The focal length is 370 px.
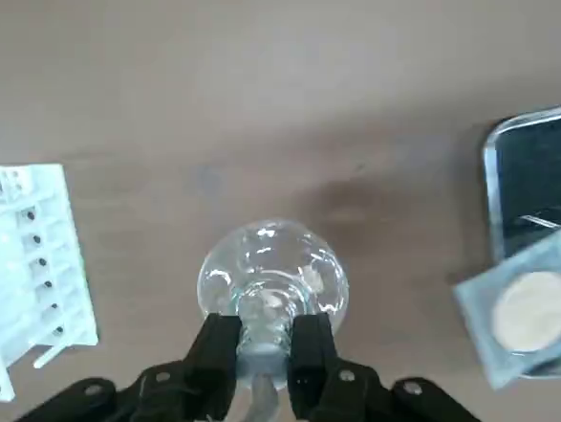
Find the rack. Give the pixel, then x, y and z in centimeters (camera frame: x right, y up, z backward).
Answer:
(26, 258), at (-28.6, -5.4, -42.1)

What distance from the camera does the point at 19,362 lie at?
0.481 m

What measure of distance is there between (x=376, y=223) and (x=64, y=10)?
1.158ft

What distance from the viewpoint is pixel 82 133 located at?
0.378m

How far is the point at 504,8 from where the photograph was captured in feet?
0.958

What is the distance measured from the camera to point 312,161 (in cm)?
35.1

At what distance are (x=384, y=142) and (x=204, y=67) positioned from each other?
179 mm

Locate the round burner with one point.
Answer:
[272,277]

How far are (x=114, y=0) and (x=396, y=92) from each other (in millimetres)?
266

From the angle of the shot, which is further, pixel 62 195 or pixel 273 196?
pixel 62 195

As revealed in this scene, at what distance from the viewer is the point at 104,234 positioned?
408 mm

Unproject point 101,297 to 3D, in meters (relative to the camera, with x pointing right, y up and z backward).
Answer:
(-0.207, -0.100, -0.432)

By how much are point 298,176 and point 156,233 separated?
16.5cm

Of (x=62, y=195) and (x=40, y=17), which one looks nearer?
(x=40, y=17)

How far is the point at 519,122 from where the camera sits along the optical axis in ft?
1.016

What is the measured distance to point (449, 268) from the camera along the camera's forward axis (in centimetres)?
36.0

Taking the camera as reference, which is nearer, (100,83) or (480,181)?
(480,181)

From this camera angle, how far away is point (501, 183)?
0.329m

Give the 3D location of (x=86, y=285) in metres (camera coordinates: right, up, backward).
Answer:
(-0.224, -0.086, -0.430)
